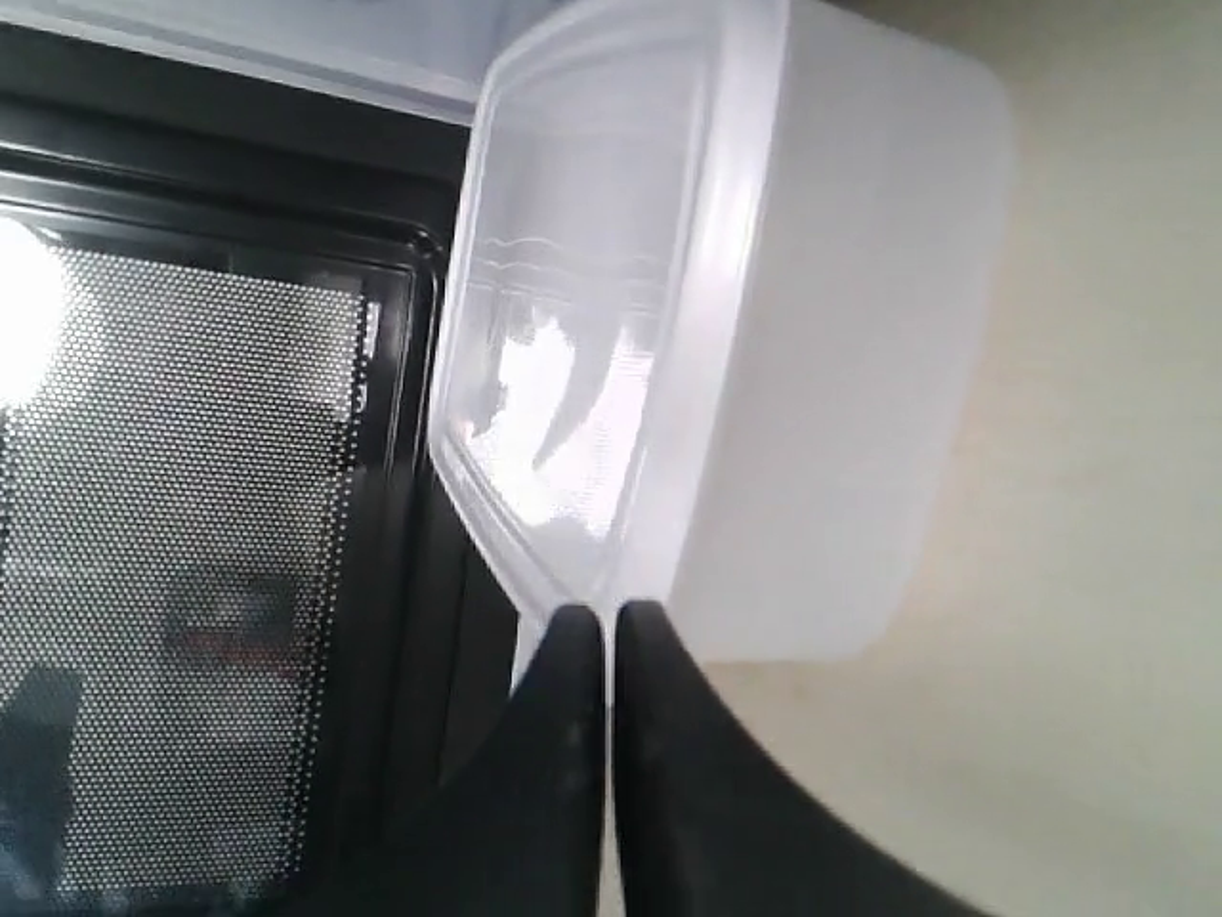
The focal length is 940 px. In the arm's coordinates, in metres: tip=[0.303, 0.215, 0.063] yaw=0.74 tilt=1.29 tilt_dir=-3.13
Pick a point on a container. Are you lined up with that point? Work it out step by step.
Container: at (762, 323)
Where the gripper would land if lowered vertically: (1065, 690)
Gap right in the image ≈ -0.003 m
Gap up in the image ≈ 0.054 m
Image right, in the arm's axes = (cos(yaw), sin(yaw)) = (cos(0.74), sin(0.74)) = (0.738, 0.674)
Image up, in the arm's axes = (-sin(yaw), cos(yaw)) = (-0.674, 0.738)
Move = gap right × image right + gap up × image up = -0.003 × (0.738, 0.674) + 0.054 × (-0.674, 0.738) = (-0.039, 0.038) m
Goal = tip + move = (0.303, 0.215) + (-0.039, 0.038) = (0.264, 0.253) m
Distance to move = √((-0.039)² + 0.038²) = 0.054 m
Lined up (within 0.02 m)? 0.054 ≥ 0.02, so no
